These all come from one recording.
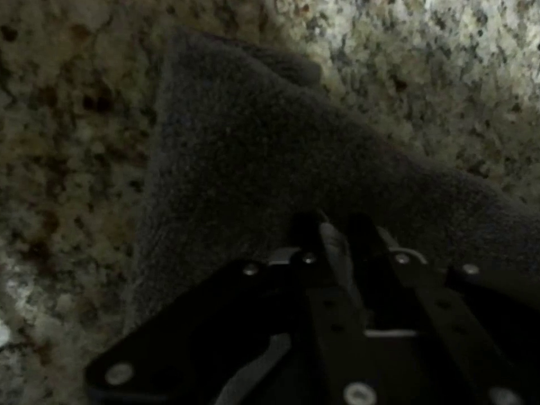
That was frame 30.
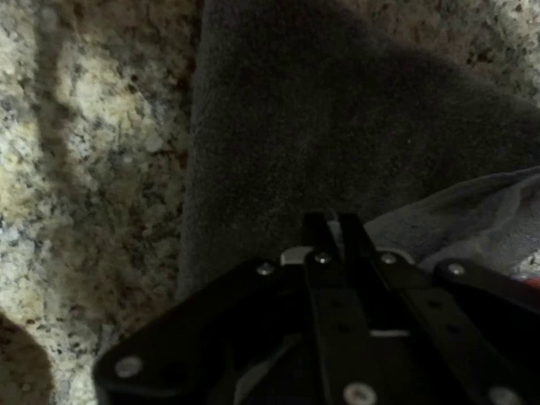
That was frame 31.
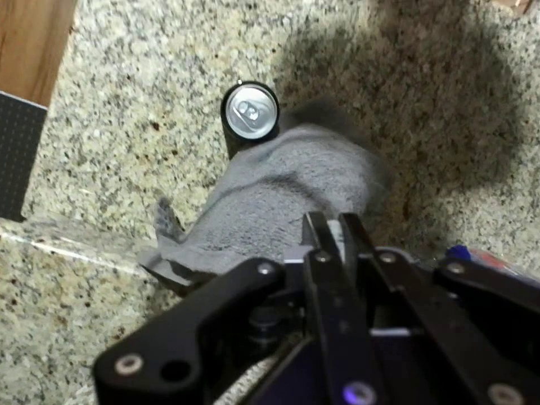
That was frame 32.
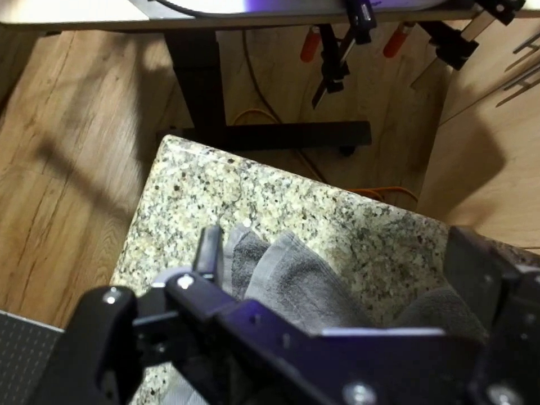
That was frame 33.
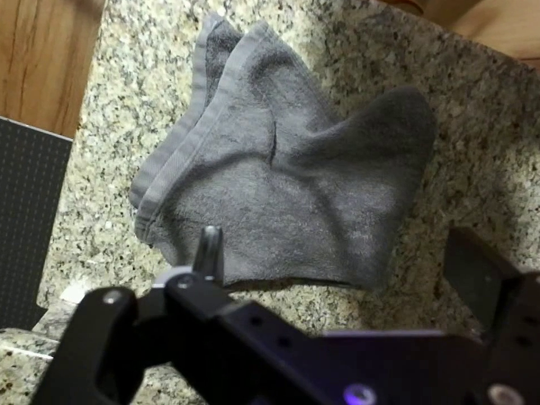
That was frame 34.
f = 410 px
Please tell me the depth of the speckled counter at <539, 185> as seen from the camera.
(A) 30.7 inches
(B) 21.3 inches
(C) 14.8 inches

B

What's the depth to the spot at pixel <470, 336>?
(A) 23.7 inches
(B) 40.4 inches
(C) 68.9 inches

A

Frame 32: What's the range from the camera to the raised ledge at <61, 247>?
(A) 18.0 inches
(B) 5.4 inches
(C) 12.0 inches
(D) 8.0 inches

A

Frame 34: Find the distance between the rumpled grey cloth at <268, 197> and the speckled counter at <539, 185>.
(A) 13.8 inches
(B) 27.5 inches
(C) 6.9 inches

A

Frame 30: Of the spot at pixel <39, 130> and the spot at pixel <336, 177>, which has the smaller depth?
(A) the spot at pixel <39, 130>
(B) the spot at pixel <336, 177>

A

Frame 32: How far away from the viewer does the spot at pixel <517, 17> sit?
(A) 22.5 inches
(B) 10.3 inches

A

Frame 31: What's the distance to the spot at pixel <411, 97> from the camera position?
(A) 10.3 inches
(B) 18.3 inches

A

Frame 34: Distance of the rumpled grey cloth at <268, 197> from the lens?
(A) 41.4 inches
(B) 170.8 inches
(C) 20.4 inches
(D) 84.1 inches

C

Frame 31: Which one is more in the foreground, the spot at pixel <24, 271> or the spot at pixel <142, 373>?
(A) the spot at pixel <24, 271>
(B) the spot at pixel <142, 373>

B

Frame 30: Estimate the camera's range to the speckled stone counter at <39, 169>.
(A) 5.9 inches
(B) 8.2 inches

A

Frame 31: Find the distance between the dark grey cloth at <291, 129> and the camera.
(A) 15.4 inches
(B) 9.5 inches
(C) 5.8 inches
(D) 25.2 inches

B

